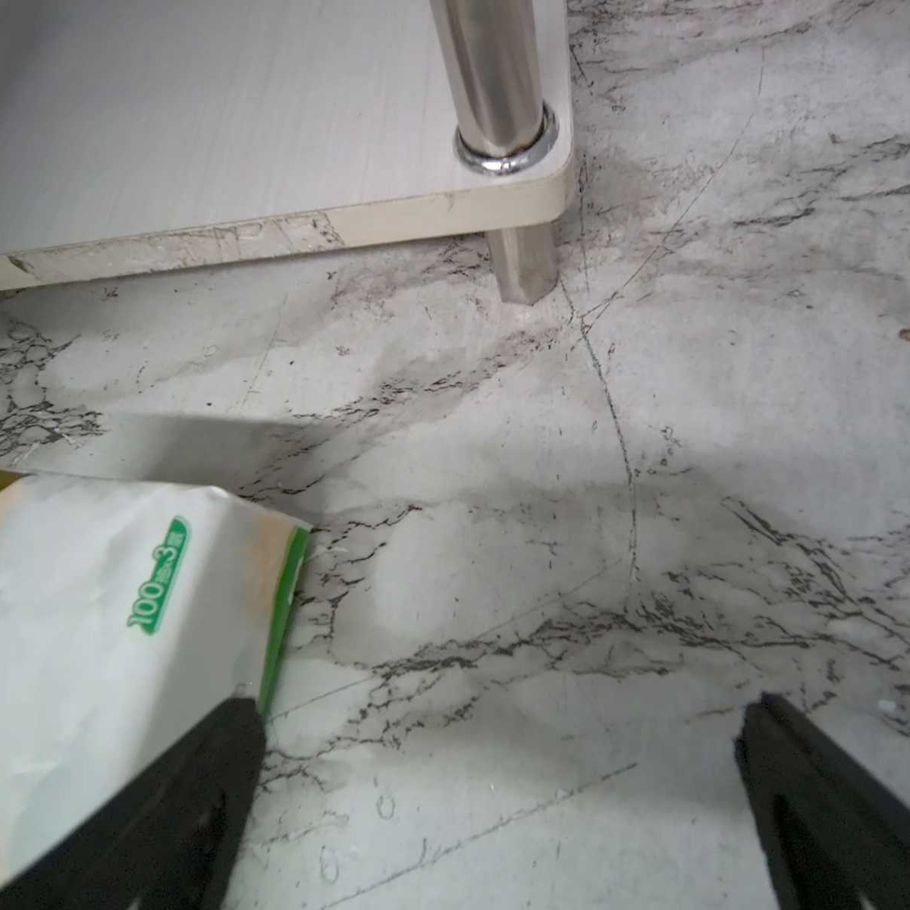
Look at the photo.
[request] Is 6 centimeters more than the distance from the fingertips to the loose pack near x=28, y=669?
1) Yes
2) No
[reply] 2) No
